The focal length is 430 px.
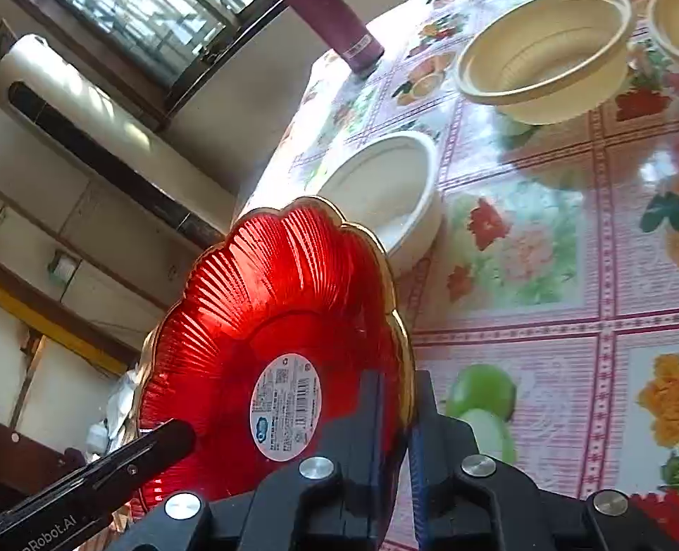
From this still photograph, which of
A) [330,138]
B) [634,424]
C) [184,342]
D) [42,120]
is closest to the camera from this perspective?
[634,424]

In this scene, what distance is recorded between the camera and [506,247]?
240 mm

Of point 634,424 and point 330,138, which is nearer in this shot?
point 634,424

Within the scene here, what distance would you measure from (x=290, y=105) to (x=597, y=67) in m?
1.670

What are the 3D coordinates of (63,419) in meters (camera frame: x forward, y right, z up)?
(1.708, -1.360, -0.686)

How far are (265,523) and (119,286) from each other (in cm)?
213.6

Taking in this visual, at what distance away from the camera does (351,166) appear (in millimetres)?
336

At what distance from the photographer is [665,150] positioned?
18.5 centimetres

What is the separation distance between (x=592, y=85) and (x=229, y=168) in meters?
2.107

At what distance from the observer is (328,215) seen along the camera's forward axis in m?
0.152

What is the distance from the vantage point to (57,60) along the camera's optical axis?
149.3cm

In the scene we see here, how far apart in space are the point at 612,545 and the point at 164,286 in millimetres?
2281

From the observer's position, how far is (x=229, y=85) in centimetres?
169.3

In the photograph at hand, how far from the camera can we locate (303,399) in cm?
16.2

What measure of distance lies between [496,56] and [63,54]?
2205mm

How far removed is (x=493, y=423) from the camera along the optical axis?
19.0cm

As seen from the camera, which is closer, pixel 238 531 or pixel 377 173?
pixel 238 531

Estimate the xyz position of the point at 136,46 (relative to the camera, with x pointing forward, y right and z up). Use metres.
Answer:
(1.766, -1.042, 1.115)

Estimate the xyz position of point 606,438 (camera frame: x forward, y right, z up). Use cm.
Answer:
(14.5, 10.9, -6.9)

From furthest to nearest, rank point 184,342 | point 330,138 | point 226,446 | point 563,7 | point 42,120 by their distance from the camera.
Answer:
1. point 42,120
2. point 330,138
3. point 563,7
4. point 184,342
5. point 226,446

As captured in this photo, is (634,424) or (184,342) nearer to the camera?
(634,424)

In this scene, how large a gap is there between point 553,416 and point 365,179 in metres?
0.229

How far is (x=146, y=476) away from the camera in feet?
0.541
